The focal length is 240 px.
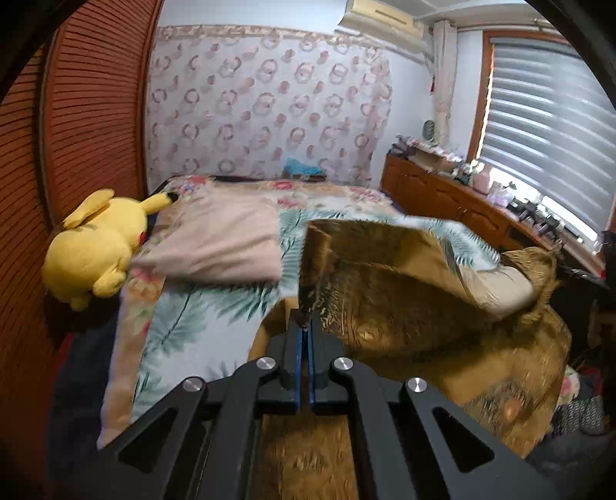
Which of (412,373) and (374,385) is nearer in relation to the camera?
(374,385)

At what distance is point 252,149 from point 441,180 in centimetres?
159.6

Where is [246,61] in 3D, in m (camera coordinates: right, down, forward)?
(-0.496, -1.615, 1.435)

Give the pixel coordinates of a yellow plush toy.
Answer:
(96, 250)

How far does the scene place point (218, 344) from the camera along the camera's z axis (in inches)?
7.80

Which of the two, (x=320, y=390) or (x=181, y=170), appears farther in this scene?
(x=181, y=170)

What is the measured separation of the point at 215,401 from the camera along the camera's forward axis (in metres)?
0.059

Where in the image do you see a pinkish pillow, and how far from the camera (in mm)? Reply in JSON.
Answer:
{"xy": [215, 246], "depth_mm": 262}

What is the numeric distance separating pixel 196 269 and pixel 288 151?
1994 mm

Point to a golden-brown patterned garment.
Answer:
(415, 307)

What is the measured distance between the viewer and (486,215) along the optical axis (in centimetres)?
118.5

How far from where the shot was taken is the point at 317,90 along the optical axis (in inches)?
67.91

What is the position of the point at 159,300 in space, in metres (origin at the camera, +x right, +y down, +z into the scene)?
(-0.163, 0.050, 0.227)

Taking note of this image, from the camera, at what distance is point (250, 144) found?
1871 millimetres

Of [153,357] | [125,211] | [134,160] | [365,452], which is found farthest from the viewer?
[134,160]

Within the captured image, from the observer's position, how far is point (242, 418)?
0.050 metres

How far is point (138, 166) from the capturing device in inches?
36.49

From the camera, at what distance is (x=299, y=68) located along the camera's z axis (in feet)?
5.169

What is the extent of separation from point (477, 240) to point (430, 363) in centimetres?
52.0

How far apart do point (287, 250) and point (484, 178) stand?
6.063ft
